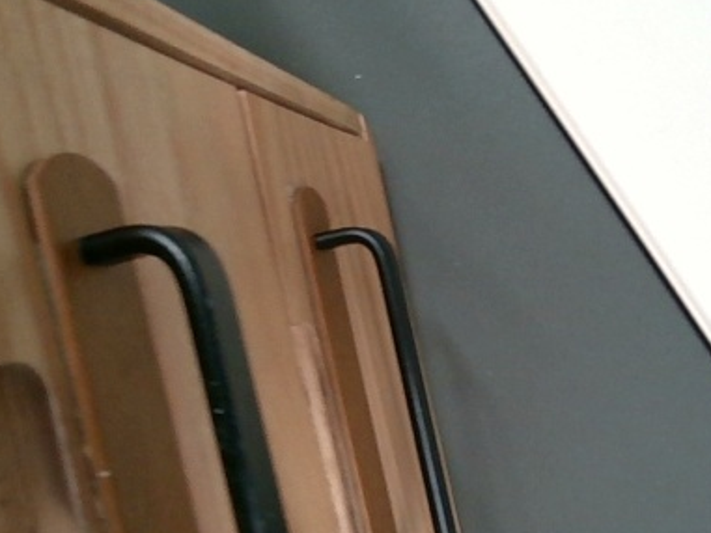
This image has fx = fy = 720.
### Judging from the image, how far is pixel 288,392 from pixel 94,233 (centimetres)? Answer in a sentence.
Pixel 288,392 and pixel 94,233 are 10.5cm apart.

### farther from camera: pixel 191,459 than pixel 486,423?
no

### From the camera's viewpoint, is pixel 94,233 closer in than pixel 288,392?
yes

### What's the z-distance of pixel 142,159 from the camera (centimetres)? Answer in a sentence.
From the lens, pixel 142,159 is about 20.4cm away.

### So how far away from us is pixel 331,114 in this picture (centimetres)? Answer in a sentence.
The distance between the camera and pixel 331,114 comes out to 37.6cm.

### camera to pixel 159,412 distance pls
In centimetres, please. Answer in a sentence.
The estimated depth of pixel 159,412 from the camera is 17.9cm.

